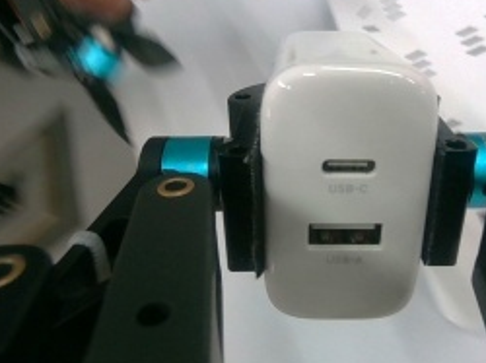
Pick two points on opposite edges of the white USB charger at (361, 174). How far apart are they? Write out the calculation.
Actual span ≈ 3.3 cm
Endpoints: (265, 174), (430, 174)
Span in pixels = 430 - 265 = 165 px
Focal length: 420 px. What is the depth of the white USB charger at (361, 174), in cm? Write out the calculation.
Depth = focal length * actual span / span in pixels = 420 * 3.3 / 165 = 8.4 cm
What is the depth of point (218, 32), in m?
0.332
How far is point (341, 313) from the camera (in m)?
0.097
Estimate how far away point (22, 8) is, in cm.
15.8
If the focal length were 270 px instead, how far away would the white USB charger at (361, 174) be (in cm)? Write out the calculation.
Depth = focal length * actual span / span in pixels = 270 * 3.3 / 165 = 5.4 cm
